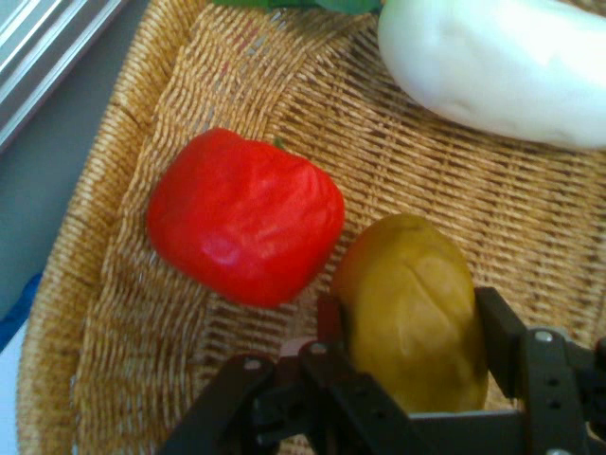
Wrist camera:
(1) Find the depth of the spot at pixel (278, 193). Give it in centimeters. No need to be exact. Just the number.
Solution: 21
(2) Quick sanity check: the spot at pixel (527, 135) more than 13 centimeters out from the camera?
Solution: yep
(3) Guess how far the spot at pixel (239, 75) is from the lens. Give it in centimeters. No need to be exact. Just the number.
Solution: 26
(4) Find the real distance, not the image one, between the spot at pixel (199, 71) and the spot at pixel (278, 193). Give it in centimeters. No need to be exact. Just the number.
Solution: 8
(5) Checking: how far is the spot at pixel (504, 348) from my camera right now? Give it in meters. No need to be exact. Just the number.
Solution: 0.15
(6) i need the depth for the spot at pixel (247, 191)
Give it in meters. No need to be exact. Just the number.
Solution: 0.21
